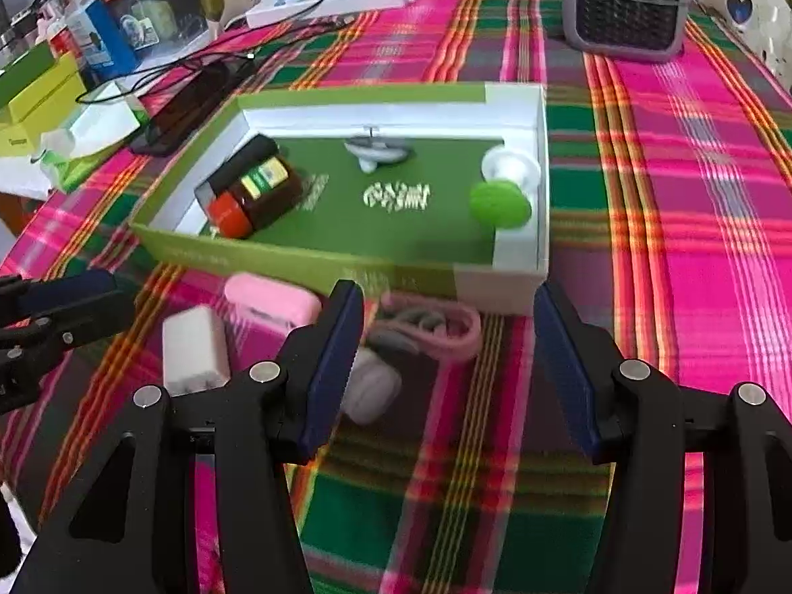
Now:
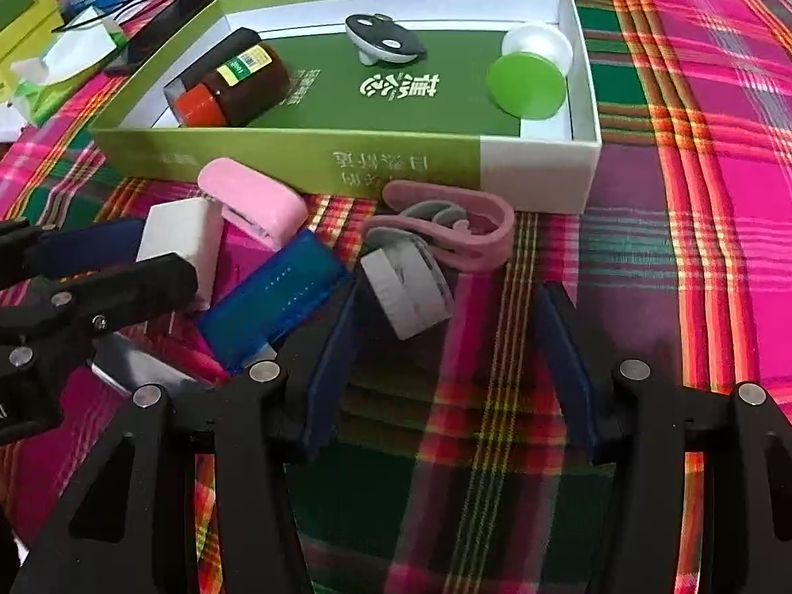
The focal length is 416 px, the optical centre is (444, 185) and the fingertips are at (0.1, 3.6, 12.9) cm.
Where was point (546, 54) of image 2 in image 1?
[517, 177]
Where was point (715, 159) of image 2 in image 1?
[664, 258]
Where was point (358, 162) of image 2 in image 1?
[361, 276]
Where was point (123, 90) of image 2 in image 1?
[157, 186]
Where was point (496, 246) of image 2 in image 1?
[466, 346]
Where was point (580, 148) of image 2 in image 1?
[531, 275]
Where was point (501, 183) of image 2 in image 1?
[475, 290]
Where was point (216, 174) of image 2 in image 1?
[247, 280]
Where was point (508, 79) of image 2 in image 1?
[484, 201]
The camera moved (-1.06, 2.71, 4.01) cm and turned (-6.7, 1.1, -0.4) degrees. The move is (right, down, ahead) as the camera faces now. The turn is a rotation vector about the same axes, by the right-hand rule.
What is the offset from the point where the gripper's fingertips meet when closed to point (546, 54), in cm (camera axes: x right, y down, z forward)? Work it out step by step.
Match in image 1: (517, 177)
Lens distortion: too large to triangulate
Depth ≈ 17.0 cm
Right of the camera ≈ 4.4 cm
Down from the camera ≈ -5.7 cm
From the fingertips = (right, down, depth) - fingertips = (4.4, -5.7, 17.0) - (0.1, 3.6, 12.9) = (4.3, -9.3, 4.1) cm
Between the fingers? no
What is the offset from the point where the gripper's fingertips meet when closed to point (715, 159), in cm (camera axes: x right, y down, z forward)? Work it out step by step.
Match in image 1: (664, 258)
Lens distortion: too large to triangulate
Depth ≈ 15.6 cm
Right of the camera ≈ 12.0 cm
Down from the camera ≈ -1.1 cm
From the fingertips = (right, down, depth) - fingertips = (12.0, -1.1, 15.6) - (0.1, 3.6, 12.9) = (11.9, -4.7, 2.7) cm
Between the fingers? no
